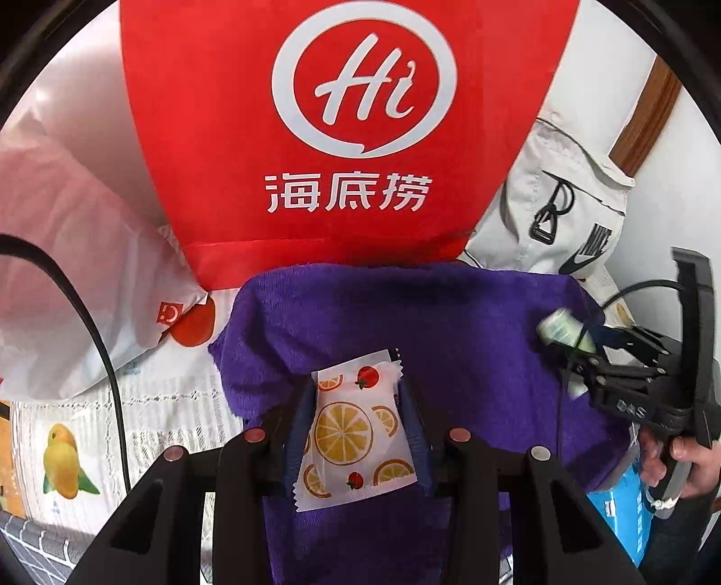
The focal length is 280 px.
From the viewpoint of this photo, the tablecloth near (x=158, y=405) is 14.8 cm away.
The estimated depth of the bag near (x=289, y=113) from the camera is 9.7 cm.
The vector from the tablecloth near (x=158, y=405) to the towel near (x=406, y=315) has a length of 19.4 cm.
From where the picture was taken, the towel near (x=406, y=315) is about 20.6 cm away.
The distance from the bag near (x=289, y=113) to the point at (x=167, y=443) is 20.5 cm.
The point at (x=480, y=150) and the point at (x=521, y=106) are 4.1 cm apart.
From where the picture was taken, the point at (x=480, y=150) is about 13.1 cm away.
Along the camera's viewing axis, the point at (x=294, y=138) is 10.9 cm out.
